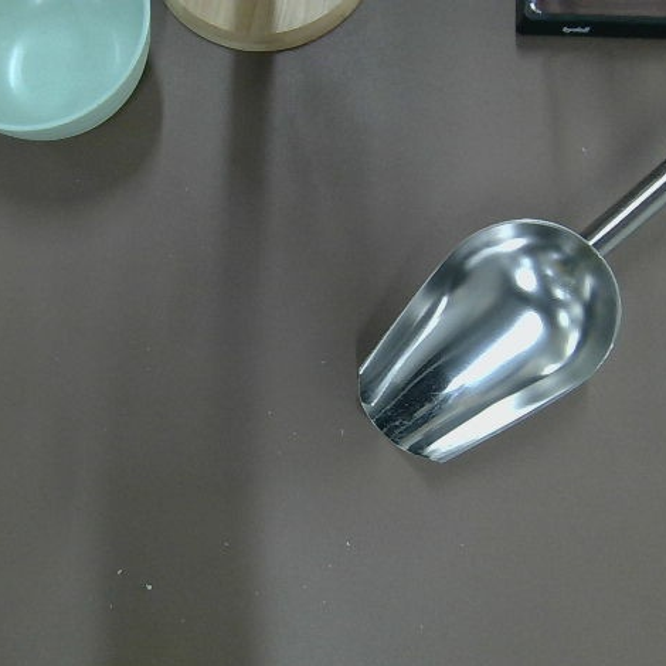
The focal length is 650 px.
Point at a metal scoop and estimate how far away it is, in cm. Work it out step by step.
Pixel: (515, 319)
Endpoints: (515, 221), (598, 365)
Apparent size = √((598 - 515)² + (365 - 221)²) = 166 px
Physical size ≈ 8.8 cm
Depth = focal length · physical size / apparent size = 650 · 8.8 / 166 = 34.5 cm
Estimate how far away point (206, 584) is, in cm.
37.9
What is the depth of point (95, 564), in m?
0.383
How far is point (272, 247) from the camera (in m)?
0.399
